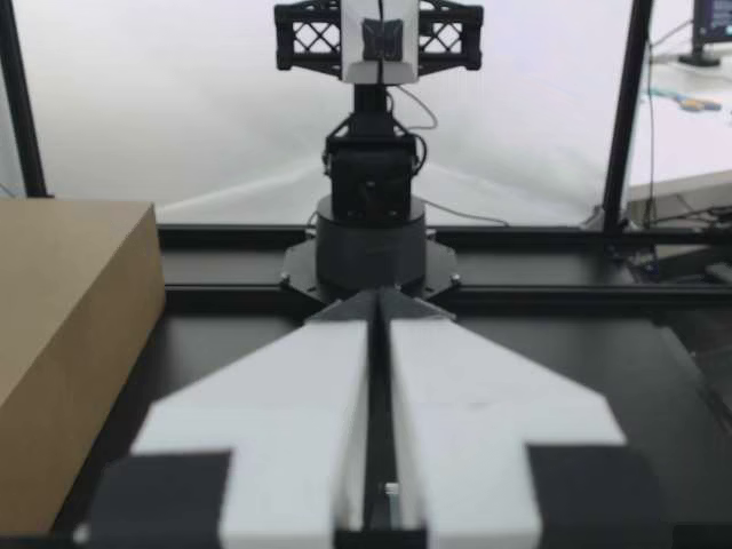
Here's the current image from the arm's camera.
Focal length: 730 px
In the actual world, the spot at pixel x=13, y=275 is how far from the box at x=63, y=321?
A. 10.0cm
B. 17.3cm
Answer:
A
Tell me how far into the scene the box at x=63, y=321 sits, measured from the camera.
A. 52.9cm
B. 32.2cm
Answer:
A
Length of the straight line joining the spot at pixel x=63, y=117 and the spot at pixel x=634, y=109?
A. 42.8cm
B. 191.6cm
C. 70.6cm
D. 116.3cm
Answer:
C
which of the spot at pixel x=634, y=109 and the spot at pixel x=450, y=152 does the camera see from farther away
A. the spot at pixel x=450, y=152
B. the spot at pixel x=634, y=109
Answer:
A
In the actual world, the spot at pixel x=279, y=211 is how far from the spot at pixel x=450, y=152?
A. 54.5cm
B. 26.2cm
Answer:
B
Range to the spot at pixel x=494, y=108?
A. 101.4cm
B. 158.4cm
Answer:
A
